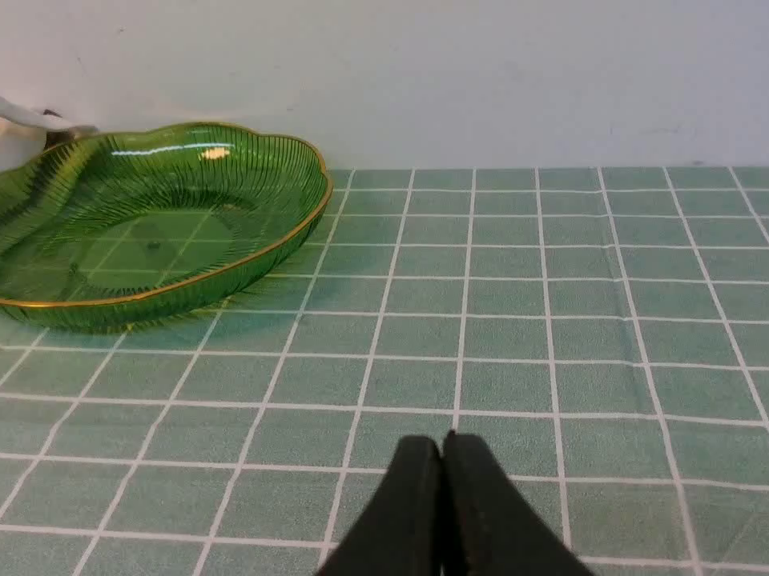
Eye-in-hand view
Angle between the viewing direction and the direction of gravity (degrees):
56 degrees
